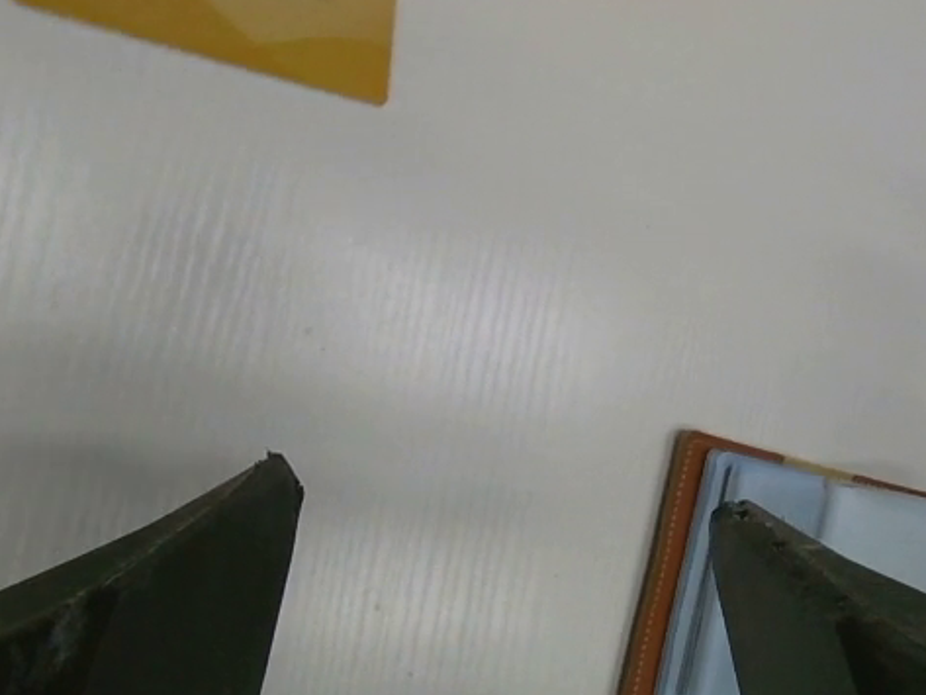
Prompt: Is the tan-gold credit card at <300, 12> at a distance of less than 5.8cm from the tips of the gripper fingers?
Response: No

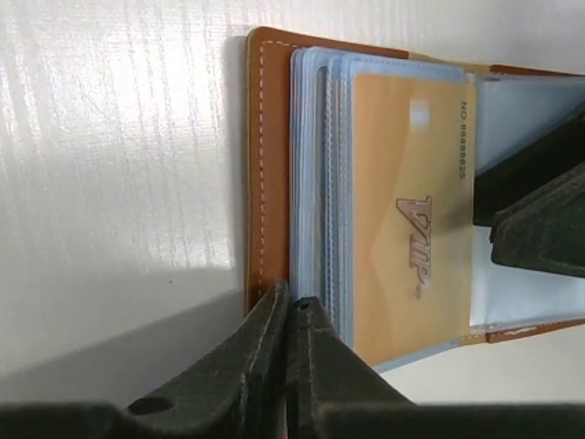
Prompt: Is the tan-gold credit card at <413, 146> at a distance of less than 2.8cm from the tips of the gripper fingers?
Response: No

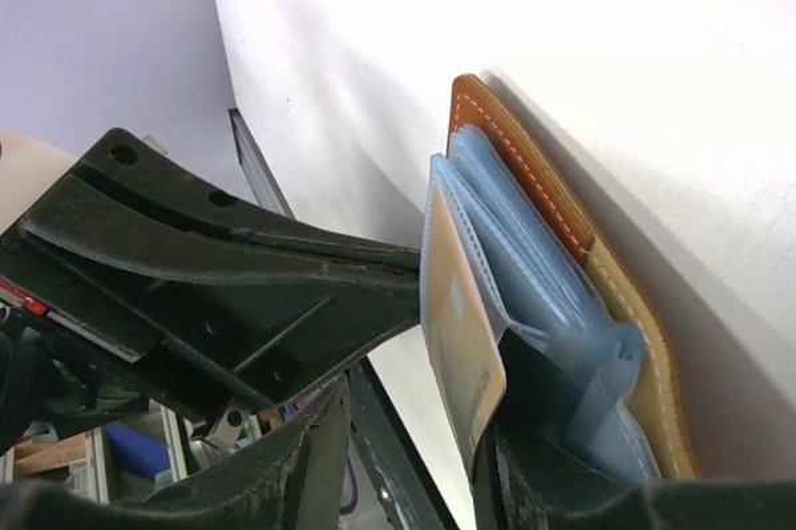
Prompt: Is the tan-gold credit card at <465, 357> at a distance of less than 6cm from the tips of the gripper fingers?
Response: Yes

